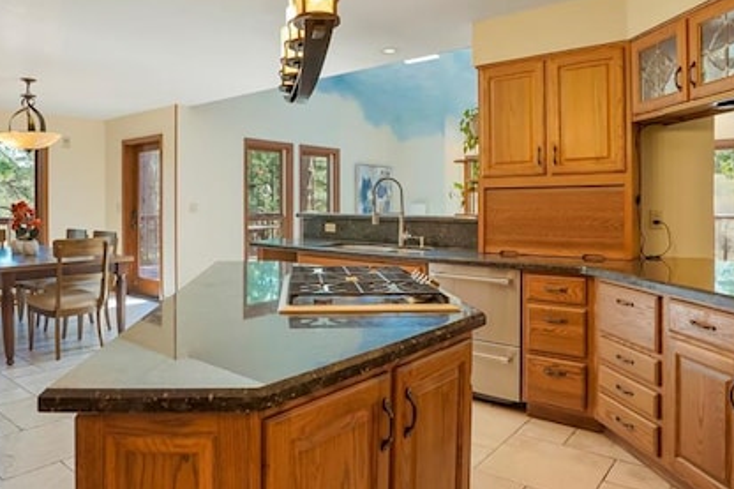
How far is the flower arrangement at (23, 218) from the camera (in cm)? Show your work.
Edges: (24, 200), (24, 240)
Real size ≈ 34.7 cm
Size in the image = 240 - 200 = 40 px
Focal length ≈ 540 px
Depth = focal length × real size / size in the image = 540 × 34.7 / 40 = 468.4 cm
